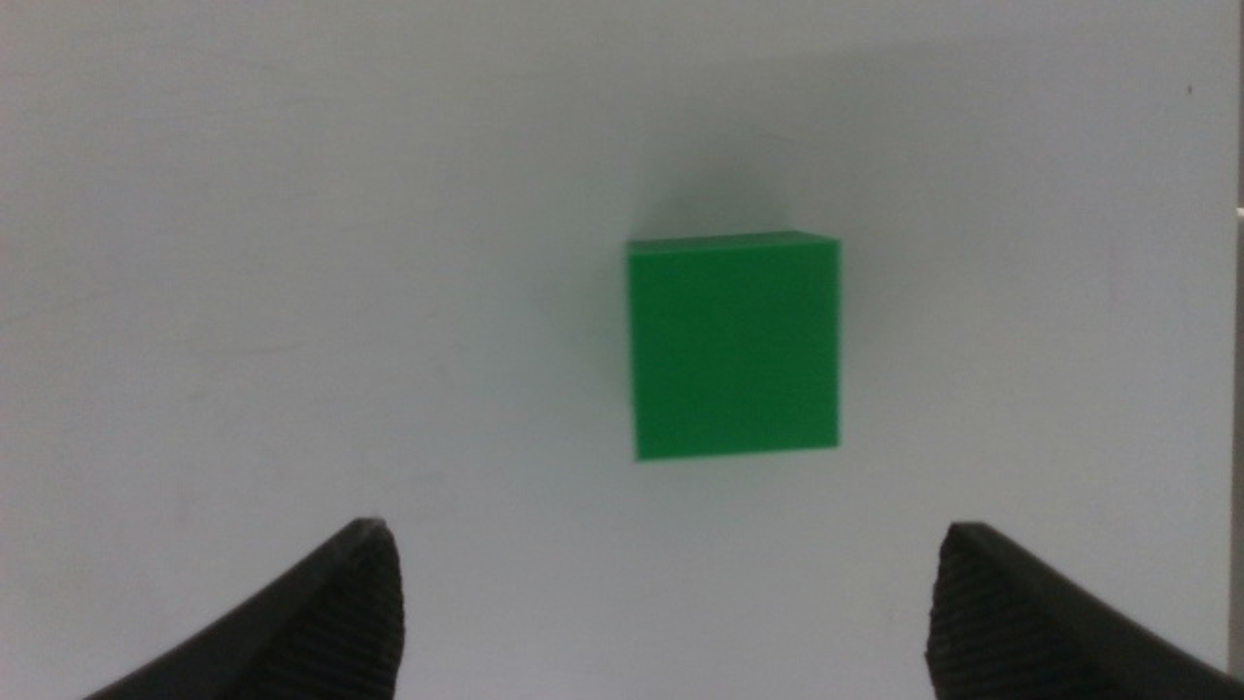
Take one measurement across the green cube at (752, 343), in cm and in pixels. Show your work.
Physical size ≈ 4.7 cm
Endpoints: (632, 348), (836, 341)
Apparent size = sqrt((836 - 632)^2 + (348 - 341)^2) = 204 px
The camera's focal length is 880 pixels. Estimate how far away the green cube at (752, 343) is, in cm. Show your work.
Depth = focal length * physical size / apparent size = 880 * 4.7 / 204 = 20.3 cm
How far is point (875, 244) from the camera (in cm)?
24.6
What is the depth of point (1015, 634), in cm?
9.6
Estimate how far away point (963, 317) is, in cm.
25.1
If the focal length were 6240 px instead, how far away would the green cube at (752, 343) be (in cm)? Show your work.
Depth = focal length * physical size / apparent size = 6240 * 4.7 / 204 = 143.8 cm
